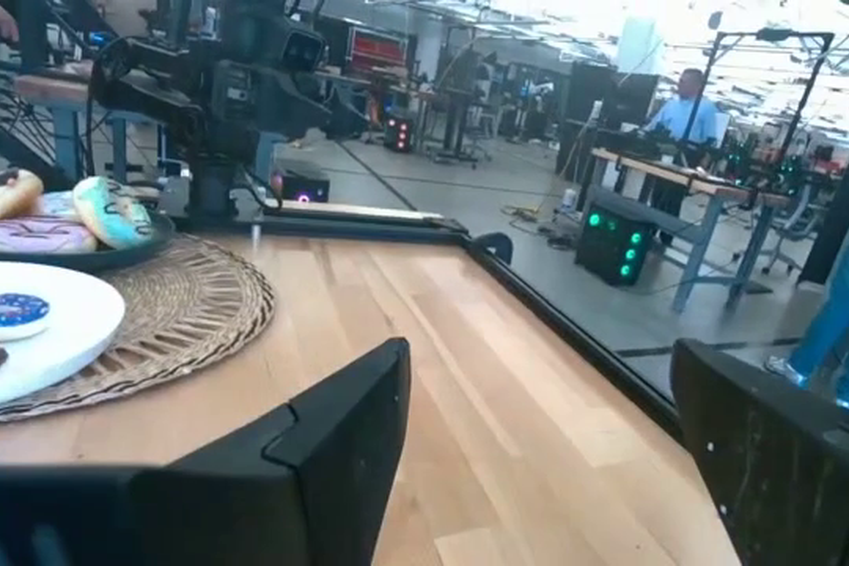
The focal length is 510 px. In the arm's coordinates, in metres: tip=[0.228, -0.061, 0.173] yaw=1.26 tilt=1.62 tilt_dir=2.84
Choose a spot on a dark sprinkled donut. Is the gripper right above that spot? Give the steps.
Dark sprinkled donut: at (10, 308)
Where the gripper would land: below the image
Error right in the image ≈ -0.331 m
Error up in the image ≈ 0.247 m
Image right, in the arm's axes = (cos(yaw), sin(yaw)) = (cos(1.26), sin(1.26)) = (0.306, 0.952)
Image up, in the arm's axes = (-sin(yaw), cos(yaw)) = (-0.952, 0.306)
Move = error right × image right + error up × image up = -0.331 × (0.306, 0.952) + 0.247 × (-0.952, 0.306) = (-0.336, -0.240) m
Goal = tip + move = (0.228, -0.061) + (-0.336, -0.240) = (-0.108, -0.301) m
Distance to move = √((-0.336)² + (-0.240)²) = 0.413 m
Lined up (within 0.02 m)? 0.413 ≥ 0.02, so no
